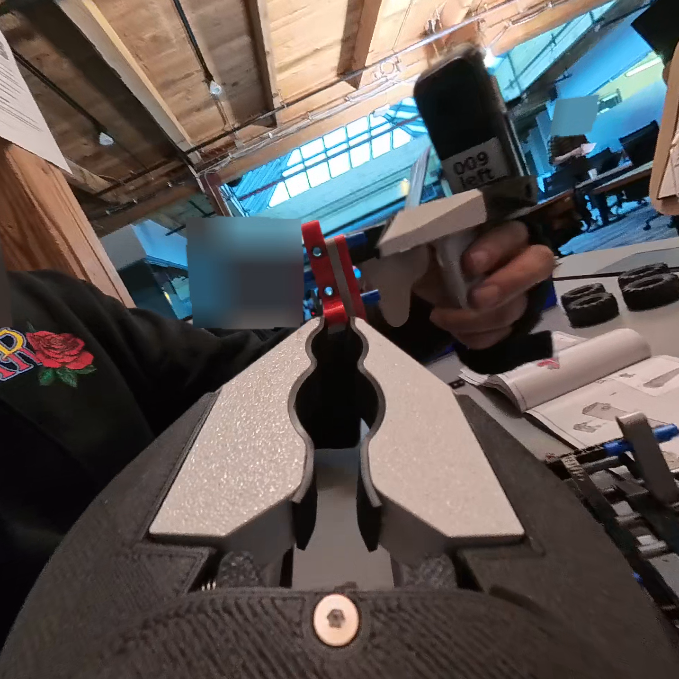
[INFO] farther one between point (263, 629) and point (54, 245): point (54, 245)
[INFO] farther one between point (65, 37) and point (333, 550): point (65, 37)
[INFO] farther one between point (206, 127) and point (387, 594): point (206, 127)
[INFO] distance camera to point (656, 103): 512 cm
[INFO] direct distance point (65, 37)–point (656, 103): 658 cm
[INFO] point-to-point distance point (333, 550)–point (206, 127): 579 cm
[INFO] distance from point (387, 594) to point (54, 245): 105 cm
